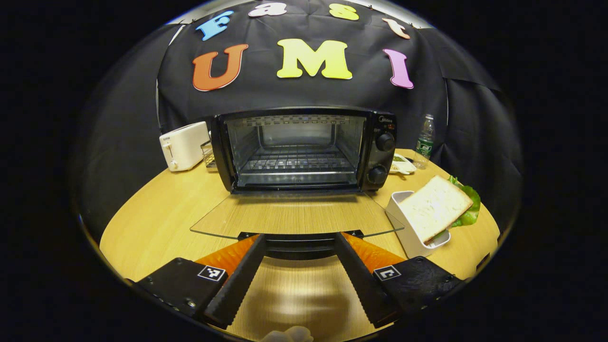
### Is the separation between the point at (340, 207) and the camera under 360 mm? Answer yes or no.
Yes

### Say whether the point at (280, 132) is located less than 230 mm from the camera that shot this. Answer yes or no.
No

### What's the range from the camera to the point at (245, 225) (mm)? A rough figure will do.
235

